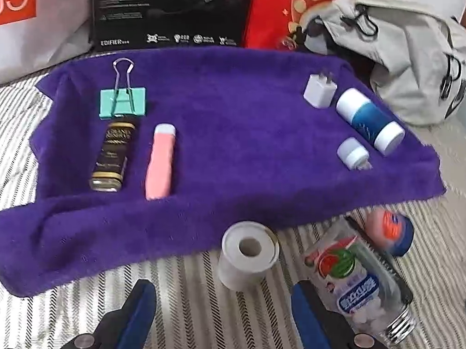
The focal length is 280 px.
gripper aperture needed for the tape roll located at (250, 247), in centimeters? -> 2.8
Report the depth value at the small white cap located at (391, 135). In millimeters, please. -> 233
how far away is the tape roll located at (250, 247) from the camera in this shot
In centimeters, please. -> 15.0
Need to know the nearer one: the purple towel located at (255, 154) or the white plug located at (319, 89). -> purple towel
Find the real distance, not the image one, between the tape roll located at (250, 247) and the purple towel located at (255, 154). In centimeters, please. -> 10.0
